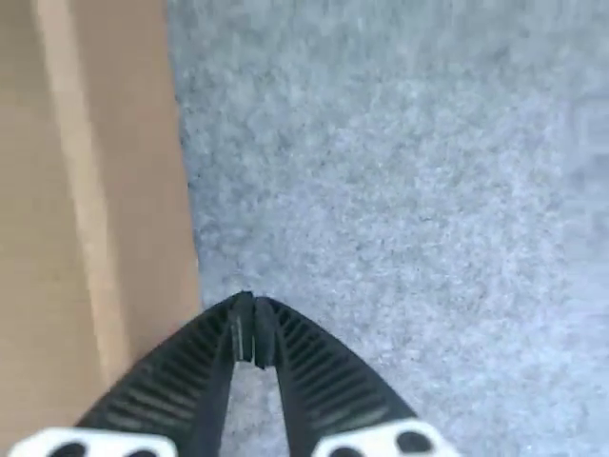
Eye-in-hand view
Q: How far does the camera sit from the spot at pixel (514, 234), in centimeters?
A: 16.0
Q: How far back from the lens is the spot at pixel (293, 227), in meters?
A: 0.162
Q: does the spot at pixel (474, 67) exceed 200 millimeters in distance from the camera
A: No.
